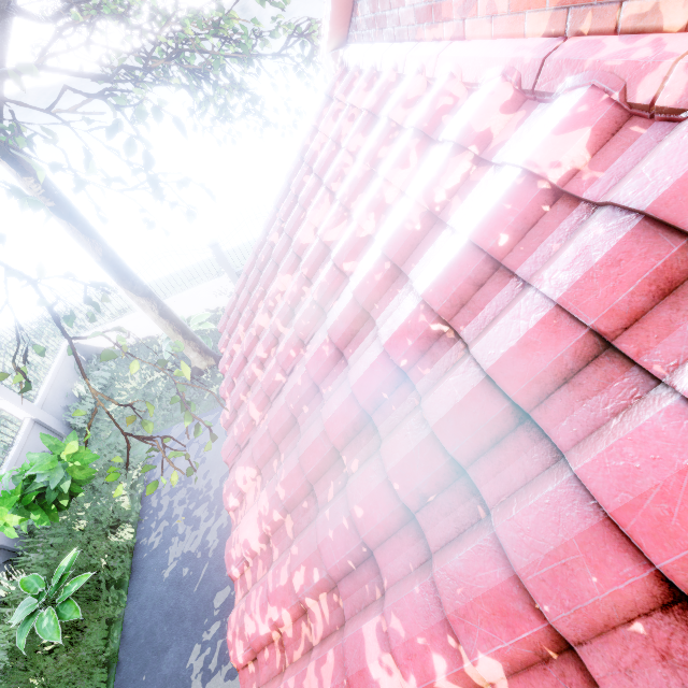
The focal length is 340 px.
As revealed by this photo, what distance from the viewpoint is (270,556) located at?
3.00m

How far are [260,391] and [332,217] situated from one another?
2.04 metres

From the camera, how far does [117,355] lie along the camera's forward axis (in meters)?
2.38

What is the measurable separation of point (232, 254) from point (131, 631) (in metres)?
14.0

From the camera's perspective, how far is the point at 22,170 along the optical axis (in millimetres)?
6215

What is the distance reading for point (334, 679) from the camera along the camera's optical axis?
1.90 metres

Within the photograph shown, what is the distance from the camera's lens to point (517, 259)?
171 centimetres

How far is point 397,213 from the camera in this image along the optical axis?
101 inches

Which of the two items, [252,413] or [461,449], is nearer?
[461,449]

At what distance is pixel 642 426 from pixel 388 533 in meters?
1.34

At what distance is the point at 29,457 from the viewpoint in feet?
23.2

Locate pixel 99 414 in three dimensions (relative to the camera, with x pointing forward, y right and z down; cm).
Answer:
(1102, -784, 226)

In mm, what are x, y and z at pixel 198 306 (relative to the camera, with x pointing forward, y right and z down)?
(12828, -5432, -1383)

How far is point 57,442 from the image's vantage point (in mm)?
7141

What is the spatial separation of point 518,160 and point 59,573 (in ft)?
32.4

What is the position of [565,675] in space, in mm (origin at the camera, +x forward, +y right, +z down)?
(1171, 756, 1129)

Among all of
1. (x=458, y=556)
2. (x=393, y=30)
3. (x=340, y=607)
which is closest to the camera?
(x=458, y=556)

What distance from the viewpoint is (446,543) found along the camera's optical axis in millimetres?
1629

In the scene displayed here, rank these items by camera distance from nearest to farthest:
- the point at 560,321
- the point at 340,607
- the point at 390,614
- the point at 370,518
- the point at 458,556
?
the point at 560,321 < the point at 458,556 < the point at 390,614 < the point at 370,518 < the point at 340,607

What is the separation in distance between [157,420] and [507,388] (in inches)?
416

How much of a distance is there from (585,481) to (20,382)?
4.04 m

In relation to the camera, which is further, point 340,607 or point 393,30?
point 393,30

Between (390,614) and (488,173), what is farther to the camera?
(488,173)
